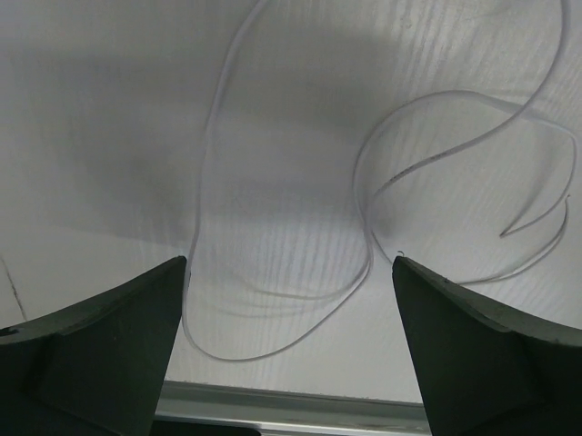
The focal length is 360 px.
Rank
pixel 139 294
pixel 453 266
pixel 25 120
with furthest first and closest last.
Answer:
pixel 453 266 > pixel 25 120 > pixel 139 294

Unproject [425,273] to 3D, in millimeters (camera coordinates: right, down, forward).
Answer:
(44, 17, 120)

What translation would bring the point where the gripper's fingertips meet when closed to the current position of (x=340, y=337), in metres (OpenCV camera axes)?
(0.027, 0.044, 0.041)

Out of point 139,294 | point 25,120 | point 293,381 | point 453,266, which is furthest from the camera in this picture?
point 293,381

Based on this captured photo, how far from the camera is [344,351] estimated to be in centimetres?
19.8

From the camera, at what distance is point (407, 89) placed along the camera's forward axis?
0.385 ft

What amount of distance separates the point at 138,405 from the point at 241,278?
0.072m

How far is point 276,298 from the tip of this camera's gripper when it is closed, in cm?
3.1

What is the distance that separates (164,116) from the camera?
0.402ft

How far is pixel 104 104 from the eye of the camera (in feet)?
0.393

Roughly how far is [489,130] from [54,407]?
5.74 inches

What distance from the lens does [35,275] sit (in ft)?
0.541

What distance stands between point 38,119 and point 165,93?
1.85 inches

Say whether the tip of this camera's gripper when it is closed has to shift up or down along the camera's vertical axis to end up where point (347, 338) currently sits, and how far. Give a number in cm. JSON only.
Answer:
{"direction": "down", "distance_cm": 4.4}

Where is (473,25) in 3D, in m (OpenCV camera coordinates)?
(0.054, -0.060, 0.107)

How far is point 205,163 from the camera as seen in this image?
0.133 meters

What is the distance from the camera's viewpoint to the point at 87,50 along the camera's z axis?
4.35 inches

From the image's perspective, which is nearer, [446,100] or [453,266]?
[446,100]

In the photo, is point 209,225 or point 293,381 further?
point 293,381

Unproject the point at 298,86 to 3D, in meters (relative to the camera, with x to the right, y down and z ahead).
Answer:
(0.002, -0.045, 0.117)

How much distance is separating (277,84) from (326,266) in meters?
0.081

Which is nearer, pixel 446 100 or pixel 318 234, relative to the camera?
pixel 446 100

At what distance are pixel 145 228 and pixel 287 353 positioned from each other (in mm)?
104

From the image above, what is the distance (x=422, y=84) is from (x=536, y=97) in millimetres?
40

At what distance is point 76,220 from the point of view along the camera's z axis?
14.7cm

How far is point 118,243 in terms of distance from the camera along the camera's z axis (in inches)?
6.07

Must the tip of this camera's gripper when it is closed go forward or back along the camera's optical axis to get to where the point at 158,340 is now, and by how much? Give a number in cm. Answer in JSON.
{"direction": "back", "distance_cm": 3.3}
